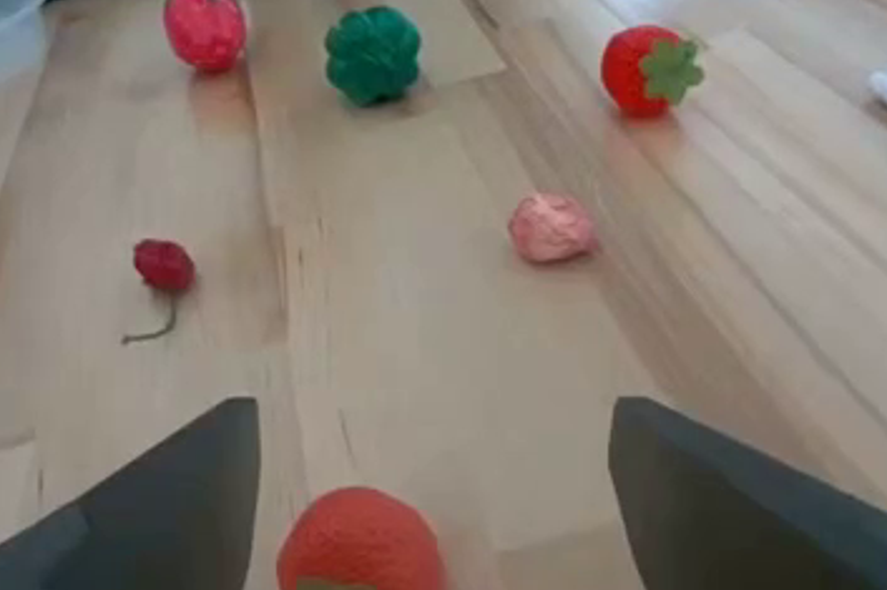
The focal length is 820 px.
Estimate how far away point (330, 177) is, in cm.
37.5
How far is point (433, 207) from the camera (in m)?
0.341
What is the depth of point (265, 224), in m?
0.354
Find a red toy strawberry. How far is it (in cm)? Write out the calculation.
Position in the image: (654, 74)
Edges: (625, 31), (677, 102)
Apparent size = sqrt((677 - 625)**2 + (102 - 31)**2) = 88 px
Actual size ~ 3.8 cm
Depth = focal length * actual size / apparent size = 820 * 3.8 / 88 = 35.4 cm
